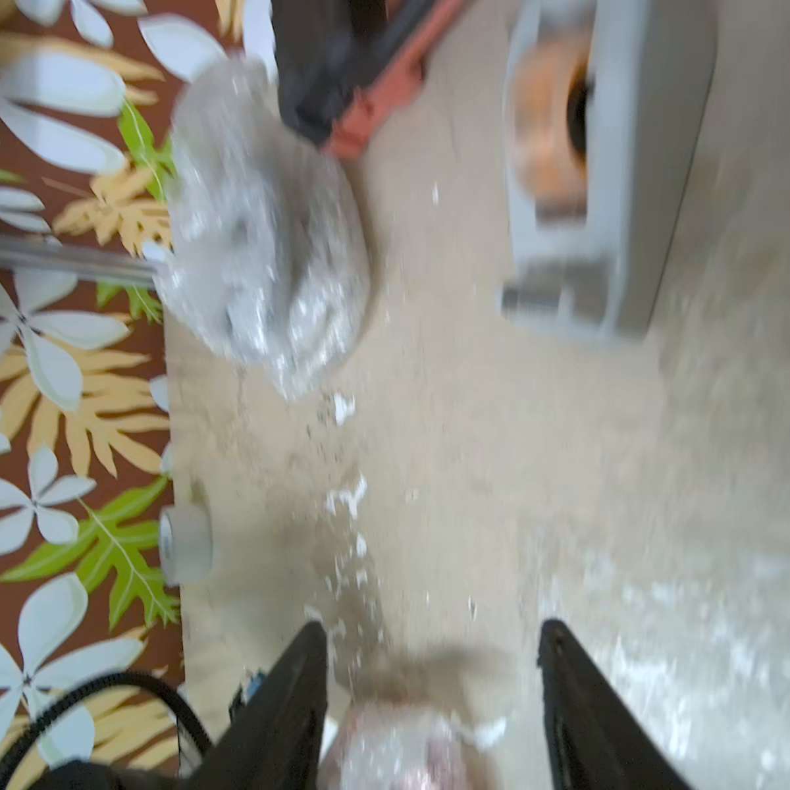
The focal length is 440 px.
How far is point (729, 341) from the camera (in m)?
0.156
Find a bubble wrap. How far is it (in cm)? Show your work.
Pixel: (262, 281)
Edge pixels: (165, 305), (339, 165)
Apparent size = sqrt((339 - 165)**2 + (305 - 165)**2) = 223 px
True size ~ 15.1 cm
Distance = focal length * true size / apparent size = 440 * 15.1 / 223 = 29.8 cm
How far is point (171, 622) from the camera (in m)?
0.757
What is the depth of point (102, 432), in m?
0.747
